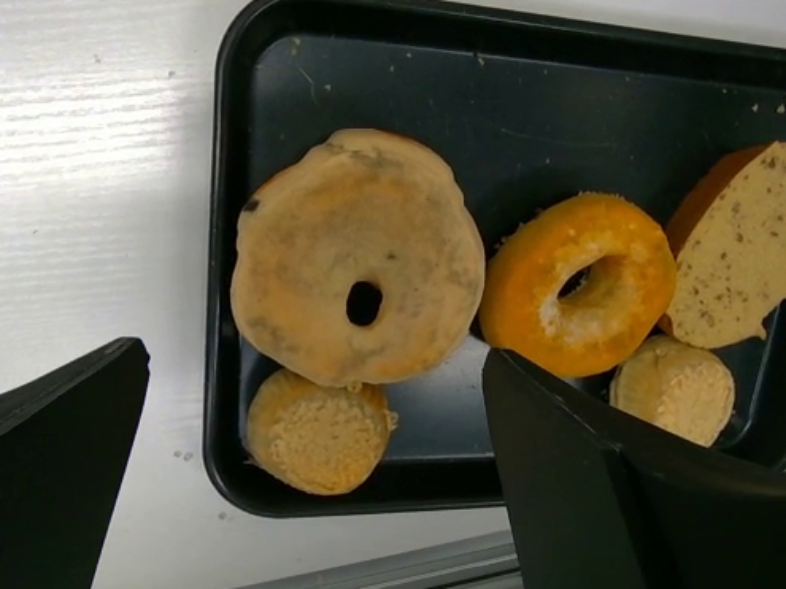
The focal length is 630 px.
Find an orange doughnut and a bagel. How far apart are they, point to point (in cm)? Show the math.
Orange doughnut: pixel (581, 332), depth ~ 29.5 cm
Bagel: pixel (359, 280), depth ~ 26.2 cm
Gap across the image ~ 11.0 cm
Depth gap = 29.5 - 26.2 = 3.3 cm
Straight-line distance = sqrt(gap across the image**2 + depth gap**2) = sqrt(11.0**2 + 3.3**2) = 11.5 cm
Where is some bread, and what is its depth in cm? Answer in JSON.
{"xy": [751, 232], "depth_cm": 31.6}
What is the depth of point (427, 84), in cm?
28.7
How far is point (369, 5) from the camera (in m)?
0.25
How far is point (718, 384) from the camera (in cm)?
31.9
